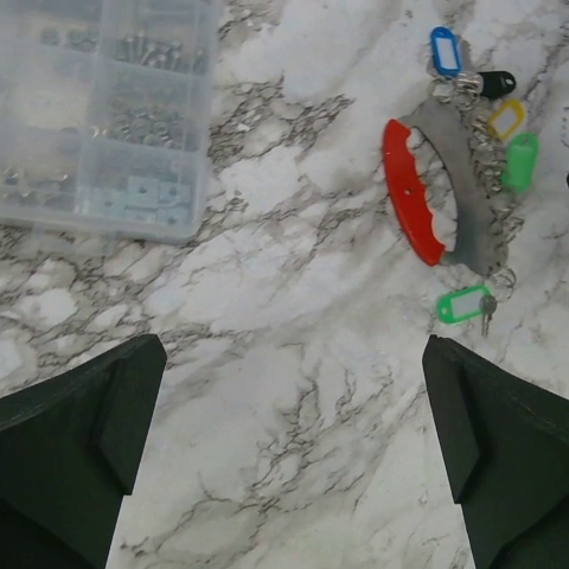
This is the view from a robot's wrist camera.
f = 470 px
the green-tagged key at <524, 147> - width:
2.4 cm
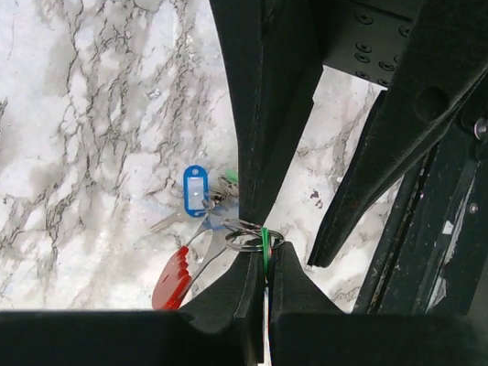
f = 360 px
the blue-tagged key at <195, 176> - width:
2.2 cm
